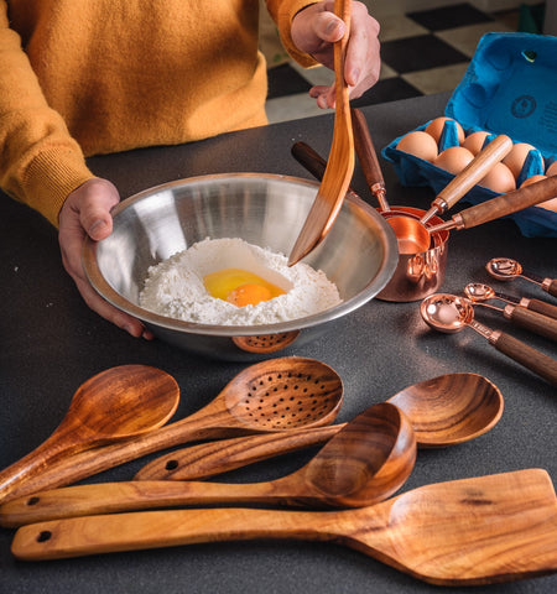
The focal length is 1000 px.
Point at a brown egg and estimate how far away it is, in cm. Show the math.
Position in the image: (418, 145)
Endpoints: (400, 139), (436, 151)
Span in the image = √((436 − 400)² + (151 − 139)²) = 38 px
Real span ≈ 4.1 cm
Distance = focal length × real span / span in the image = 1000 × 4.1 / 38 = 107.9 cm
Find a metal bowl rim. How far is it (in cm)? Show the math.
Position in the image: (240, 329)
Endpoints: (84, 270), (396, 262)
Span in the image = √((396 − 84)² + (270 − 262)²) = 312 px
Real span ≈ 25.1 cm
Distance = focal length × real span / span in the image = 1000 × 25.1 / 312 = 80.4 cm
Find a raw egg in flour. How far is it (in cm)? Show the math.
Position in the image: (240, 287)
Endpoints: (203, 281), (284, 293)
Span in the image = √((284 − 203)² + (293 − 281)²) = 82 px
Real span ≈ 7.5 cm
Distance = focal length × real span / span in the image = 1000 × 7.5 / 82 = 91.5 cm
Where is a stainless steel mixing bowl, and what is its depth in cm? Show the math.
Position in the image: (251, 223)
Endpoints: (83, 250), (397, 255)
Span in the image = √((397 − 83)² + (255 − 250)²) = 314 px
Real span ≈ 29.4 cm
Distance = focal length × real span / span in the image = 1000 × 29.4 / 314 = 93.6 cm
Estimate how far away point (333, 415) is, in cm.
79.0
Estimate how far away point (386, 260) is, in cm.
84.7
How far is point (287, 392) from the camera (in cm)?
80.9
